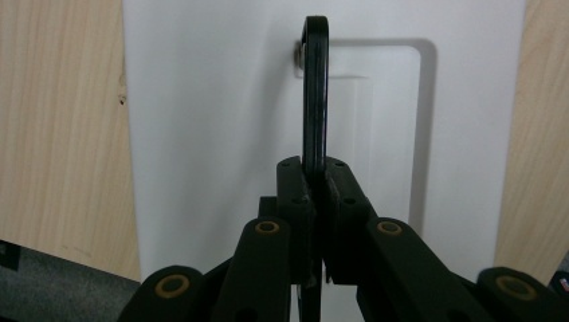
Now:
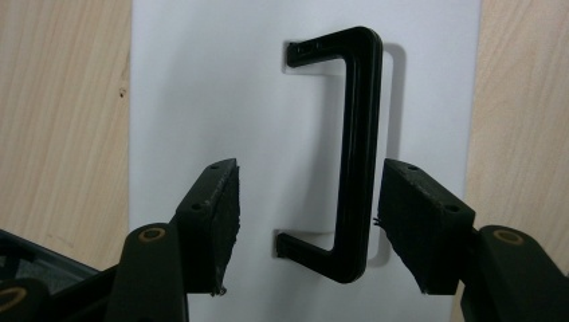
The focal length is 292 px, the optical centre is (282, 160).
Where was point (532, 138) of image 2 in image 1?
[542, 127]
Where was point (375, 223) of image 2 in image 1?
hidden
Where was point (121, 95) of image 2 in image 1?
[121, 103]
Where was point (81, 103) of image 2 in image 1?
[78, 113]
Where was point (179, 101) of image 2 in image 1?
[190, 113]
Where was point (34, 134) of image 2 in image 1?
[32, 148]
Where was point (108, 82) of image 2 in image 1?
[105, 89]
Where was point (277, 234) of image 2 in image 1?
hidden
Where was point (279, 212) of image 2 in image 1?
hidden
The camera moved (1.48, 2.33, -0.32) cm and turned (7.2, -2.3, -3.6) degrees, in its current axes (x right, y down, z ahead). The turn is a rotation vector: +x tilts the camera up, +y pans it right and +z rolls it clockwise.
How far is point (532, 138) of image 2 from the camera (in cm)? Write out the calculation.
In image 1: (542, 127)
Lens distortion: small
Without the rotation = (542, 127) rotated by (-7.2, 2.3, 3.6) degrees = (563, 181)
Parallax in y = 181 - 138 = 43 px
Pixels from centre = 181 - 160 = 21 px
Depth = (focal length × move down - pixels from centre × move ahead) / parallax = (292 × 2.33 - 21 × (-0.32)) / 43 = (680.36 - (-6.72)) / 43 = 687.08 / 43 = 16.0 cm
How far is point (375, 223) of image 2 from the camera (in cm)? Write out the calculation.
In image 1: hidden, so can't triangulate
Depth by eye ≈ 14.8 cm
